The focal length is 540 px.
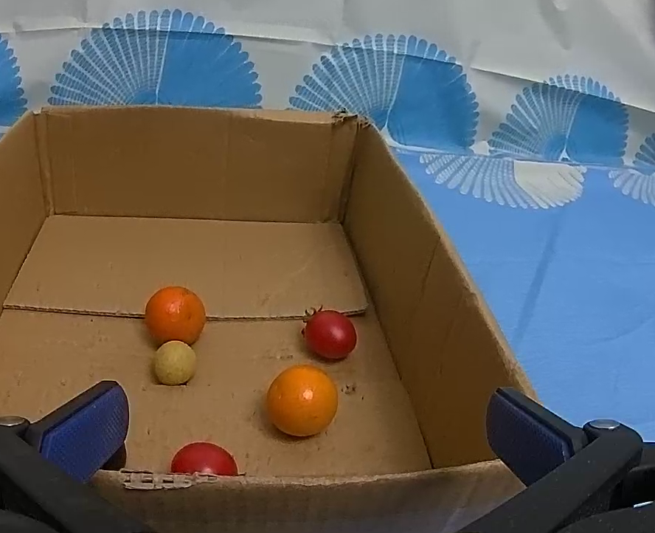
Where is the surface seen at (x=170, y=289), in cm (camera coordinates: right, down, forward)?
(-10.2, 1.5, 34.8)

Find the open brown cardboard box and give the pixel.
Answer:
(195, 273)

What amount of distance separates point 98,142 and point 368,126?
0.23m

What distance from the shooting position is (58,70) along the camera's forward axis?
598mm

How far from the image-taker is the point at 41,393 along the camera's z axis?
0.988 feet

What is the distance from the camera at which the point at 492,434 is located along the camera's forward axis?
12.8 cm

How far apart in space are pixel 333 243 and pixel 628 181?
559mm

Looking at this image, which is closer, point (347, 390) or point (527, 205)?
point (347, 390)

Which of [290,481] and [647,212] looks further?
[647,212]

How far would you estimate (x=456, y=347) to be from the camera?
26.7 cm

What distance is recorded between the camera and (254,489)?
0.16 m

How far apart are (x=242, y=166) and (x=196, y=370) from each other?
196 millimetres

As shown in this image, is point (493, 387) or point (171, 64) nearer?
point (493, 387)

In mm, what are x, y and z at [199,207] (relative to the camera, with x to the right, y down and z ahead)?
(-113, -52, 480)

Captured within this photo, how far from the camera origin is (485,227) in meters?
0.58

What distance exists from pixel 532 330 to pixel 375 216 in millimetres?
170

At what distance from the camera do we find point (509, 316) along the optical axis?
46.1cm

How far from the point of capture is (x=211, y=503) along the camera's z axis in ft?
0.52
